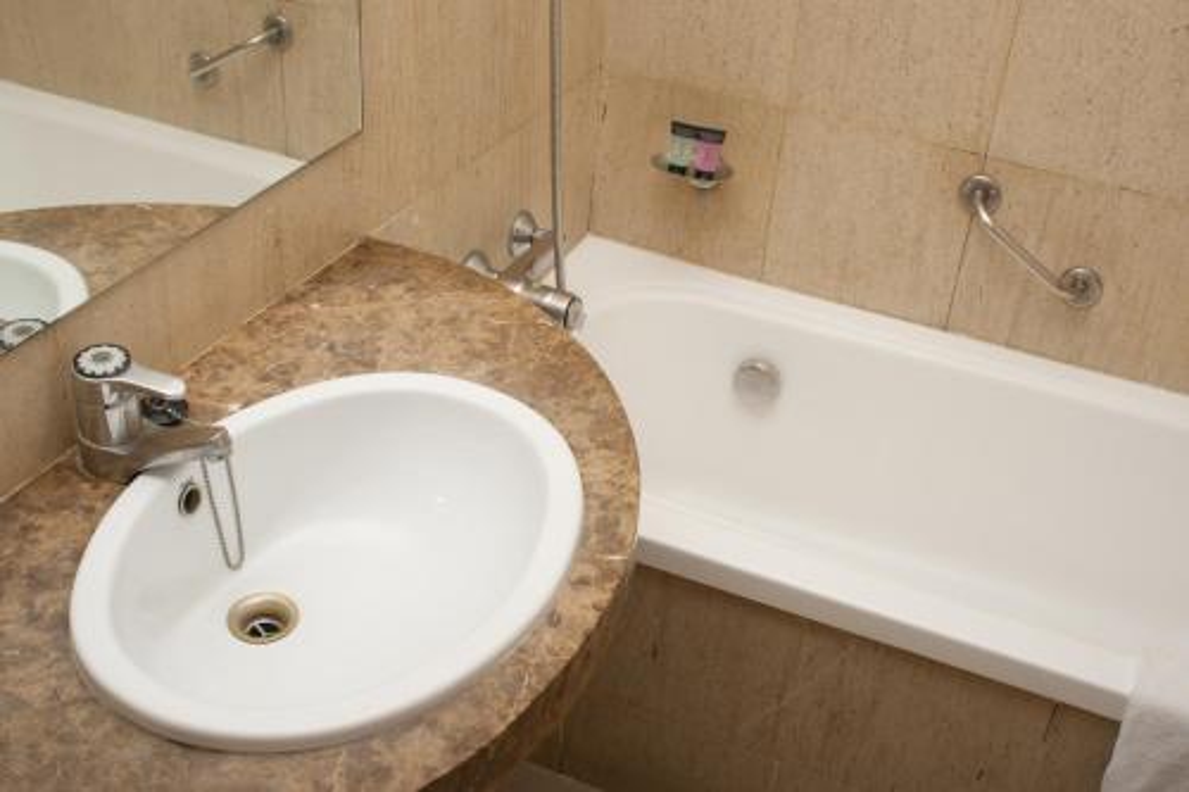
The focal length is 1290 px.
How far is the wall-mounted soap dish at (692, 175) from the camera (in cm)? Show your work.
Edges: (652, 164), (732, 174)
Real span ≈ 13.9 cm
Span in the image = √((732 - 652)² + (174 - 164)²) = 81 px
Distance from the camera = focal length × real span / span in the image = 1290 × 13.9 / 81 = 221.4 cm
